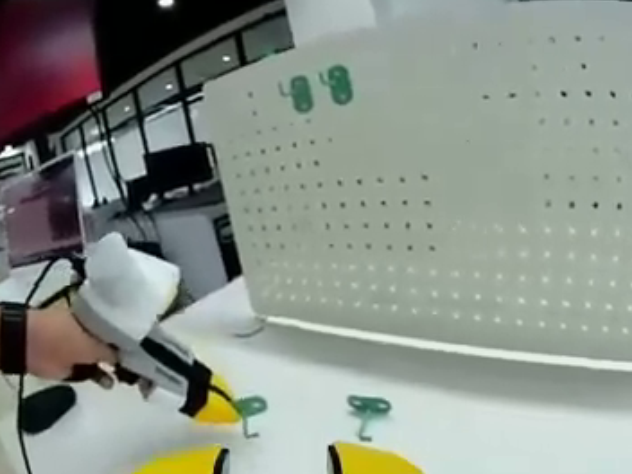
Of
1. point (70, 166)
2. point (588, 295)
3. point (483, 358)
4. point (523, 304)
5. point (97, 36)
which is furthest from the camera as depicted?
point (70, 166)

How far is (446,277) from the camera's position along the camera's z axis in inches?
15.81

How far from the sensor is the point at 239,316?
61.3cm

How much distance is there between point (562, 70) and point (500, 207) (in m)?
0.152

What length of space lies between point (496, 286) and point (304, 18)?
2.832 metres

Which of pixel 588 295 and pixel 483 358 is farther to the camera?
pixel 483 358

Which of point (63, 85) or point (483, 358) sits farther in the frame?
point (63, 85)

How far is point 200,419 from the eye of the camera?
0.291 m

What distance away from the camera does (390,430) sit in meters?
0.317

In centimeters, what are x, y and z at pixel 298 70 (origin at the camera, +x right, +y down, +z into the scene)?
(-1.6, -19.5, 41.5)

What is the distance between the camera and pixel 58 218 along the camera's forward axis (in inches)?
26.84

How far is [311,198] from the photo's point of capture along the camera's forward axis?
1.530 ft

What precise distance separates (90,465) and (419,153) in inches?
18.72

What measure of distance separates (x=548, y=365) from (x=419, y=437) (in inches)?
7.04

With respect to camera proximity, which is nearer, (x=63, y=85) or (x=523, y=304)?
(x=523, y=304)

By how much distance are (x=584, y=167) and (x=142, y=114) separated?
18.066 ft

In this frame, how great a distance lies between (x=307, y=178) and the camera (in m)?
0.459

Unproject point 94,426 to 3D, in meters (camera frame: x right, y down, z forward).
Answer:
(-0.263, 0.225, 0.356)

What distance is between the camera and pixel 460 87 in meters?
0.330

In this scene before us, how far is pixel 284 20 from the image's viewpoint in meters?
3.422

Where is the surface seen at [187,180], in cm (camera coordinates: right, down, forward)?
(-101.0, -46.3, 287.7)

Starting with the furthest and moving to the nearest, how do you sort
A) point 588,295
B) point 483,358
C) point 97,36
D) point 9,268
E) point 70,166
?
point 9,268 > point 70,166 > point 97,36 > point 483,358 > point 588,295

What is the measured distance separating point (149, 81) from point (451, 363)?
5.361 meters
